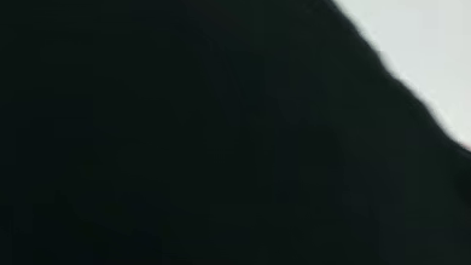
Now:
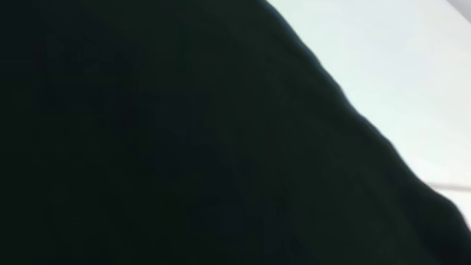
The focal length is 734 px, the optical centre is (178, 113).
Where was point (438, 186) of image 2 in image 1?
[468, 145]
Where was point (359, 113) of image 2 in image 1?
[398, 79]
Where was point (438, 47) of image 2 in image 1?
[469, 23]
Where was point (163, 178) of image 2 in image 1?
[233, 126]
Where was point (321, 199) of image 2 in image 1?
[370, 151]
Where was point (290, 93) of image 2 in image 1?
[337, 58]
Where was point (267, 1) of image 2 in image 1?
out of view
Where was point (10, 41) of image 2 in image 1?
[94, 2]
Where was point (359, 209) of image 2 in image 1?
[403, 162]
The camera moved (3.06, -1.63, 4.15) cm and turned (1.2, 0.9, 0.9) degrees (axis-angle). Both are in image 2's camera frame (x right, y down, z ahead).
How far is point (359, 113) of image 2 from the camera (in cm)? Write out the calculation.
Same point in image 1: (398, 79)
Lens distortion: small
With the camera's turn undone = (398, 79) rotated by (-1.2, -0.9, -0.9) degrees = (385, 91)
Shift in x = 385 - 359 = 26 px
Pixels from centre = 385 - 178 = 207 px
Depth = (focal length * move right - pixels from centre * move ahead) / shift = (734 * 3.06 - 207 * 4.15) / 26 = (2246.04 - 859.05) / 26 = 1386.99 / 26 = 53.3 cm
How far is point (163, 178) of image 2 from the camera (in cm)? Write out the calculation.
Same point in image 1: (233, 126)
Lens distortion: small
With the camera's turn undone = (233, 126) rotated by (-1.2, -0.9, -0.9) degrees = (222, 141)
Shift in x = 222 - 163 = 59 px
Pixels from centre = 222 - 178 = 44 px
Depth = (focal length * move right - pixels from centre * move ahead) / shift = (734 * 3.06 - 44 * 4.15) / 59 = (2246.04 - 182.6) / 59 = 2063.44 / 59 = 35.0 cm
